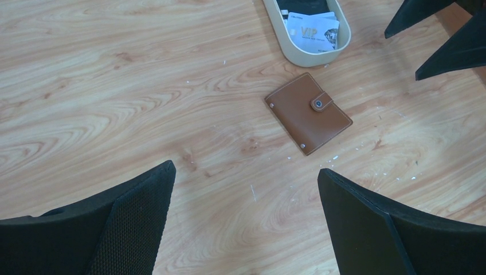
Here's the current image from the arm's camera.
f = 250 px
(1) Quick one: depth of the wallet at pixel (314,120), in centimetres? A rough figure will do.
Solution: 35
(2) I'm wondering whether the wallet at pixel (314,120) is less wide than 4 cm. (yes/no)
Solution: No
